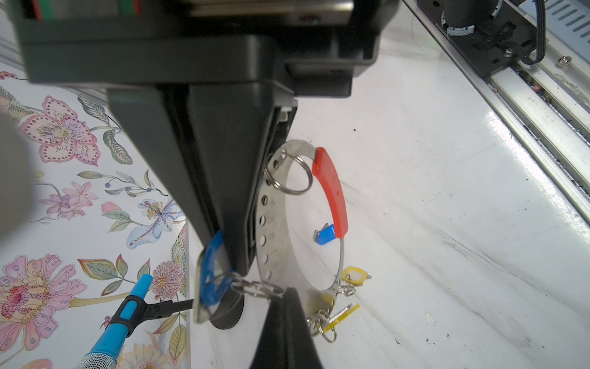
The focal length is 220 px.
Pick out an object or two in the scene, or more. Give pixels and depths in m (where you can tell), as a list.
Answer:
- keyring [276,224]
- red sleeve [331,193]
- blue-tagged key [325,235]: 0.398 m

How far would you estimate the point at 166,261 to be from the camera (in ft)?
2.019

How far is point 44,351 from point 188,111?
61.5 centimetres

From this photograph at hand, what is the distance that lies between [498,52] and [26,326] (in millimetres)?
865

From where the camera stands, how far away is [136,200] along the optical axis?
61.1cm

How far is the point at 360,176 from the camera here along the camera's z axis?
38.8 cm

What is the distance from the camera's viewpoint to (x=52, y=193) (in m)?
0.467

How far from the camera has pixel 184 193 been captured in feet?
0.237

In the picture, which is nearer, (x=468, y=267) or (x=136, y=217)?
(x=468, y=267)

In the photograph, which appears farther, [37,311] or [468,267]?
[37,311]

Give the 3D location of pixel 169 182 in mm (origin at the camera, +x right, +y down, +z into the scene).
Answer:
(-41, -1, 70)

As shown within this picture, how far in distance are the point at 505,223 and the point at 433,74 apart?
22.6 cm

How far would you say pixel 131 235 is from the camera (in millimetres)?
569

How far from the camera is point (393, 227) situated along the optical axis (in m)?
0.343

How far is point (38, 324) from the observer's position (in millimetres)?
390

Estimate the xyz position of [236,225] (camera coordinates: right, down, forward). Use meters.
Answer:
(-0.021, 0.014, 0.078)

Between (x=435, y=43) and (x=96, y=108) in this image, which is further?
(x=96, y=108)

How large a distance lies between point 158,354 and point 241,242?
636 mm
